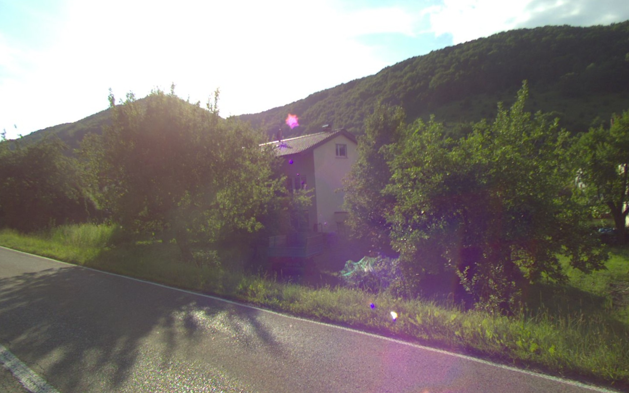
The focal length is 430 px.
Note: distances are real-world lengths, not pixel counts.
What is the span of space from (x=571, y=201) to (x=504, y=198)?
1449mm

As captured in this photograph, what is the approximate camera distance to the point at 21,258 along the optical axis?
12.7 meters

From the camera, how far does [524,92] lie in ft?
31.3

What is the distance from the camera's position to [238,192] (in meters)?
15.8

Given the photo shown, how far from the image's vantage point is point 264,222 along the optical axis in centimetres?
2247

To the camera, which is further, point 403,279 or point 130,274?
point 403,279

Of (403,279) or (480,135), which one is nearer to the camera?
(480,135)

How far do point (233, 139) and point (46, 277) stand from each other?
328 inches

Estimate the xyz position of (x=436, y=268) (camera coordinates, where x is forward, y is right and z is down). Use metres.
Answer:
(7.95, 2.24, 1.28)

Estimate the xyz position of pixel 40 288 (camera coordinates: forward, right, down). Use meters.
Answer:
(7.86, -5.00, 1.63)

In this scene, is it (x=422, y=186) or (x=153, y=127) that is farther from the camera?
(x=153, y=127)

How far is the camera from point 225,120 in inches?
641

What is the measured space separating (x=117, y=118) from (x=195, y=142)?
132 inches

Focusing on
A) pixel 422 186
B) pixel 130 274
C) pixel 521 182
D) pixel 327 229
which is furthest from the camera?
pixel 327 229

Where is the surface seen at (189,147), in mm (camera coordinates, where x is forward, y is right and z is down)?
(13435, -3881, -1463)

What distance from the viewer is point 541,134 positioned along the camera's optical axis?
9.19 m

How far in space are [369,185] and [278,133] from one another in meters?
20.1

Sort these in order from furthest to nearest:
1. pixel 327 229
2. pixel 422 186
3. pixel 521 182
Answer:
pixel 327 229 > pixel 422 186 > pixel 521 182

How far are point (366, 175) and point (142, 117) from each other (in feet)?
35.8

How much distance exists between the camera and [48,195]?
100 ft

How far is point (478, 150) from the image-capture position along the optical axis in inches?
323

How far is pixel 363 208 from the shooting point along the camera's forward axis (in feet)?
68.2

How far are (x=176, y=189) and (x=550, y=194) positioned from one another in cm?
1031
